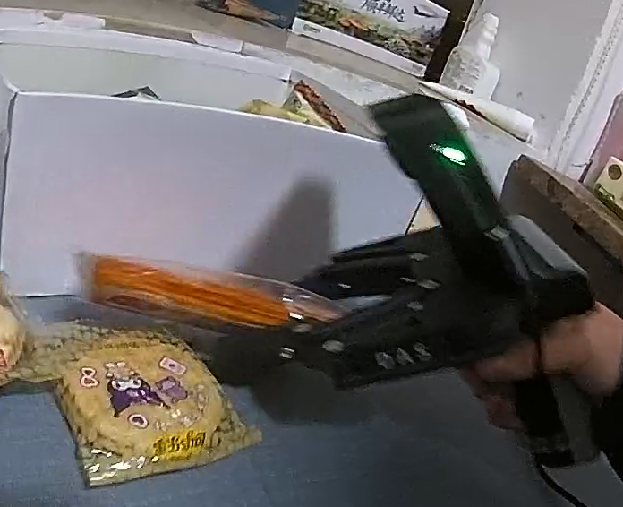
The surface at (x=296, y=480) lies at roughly 242 millimeters from the camera.
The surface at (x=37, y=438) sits 200 millimeters from the camera.
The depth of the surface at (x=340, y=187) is 351 millimeters.
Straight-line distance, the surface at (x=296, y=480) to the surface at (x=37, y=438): 121 millimeters.
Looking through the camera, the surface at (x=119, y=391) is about 219 millimeters away.
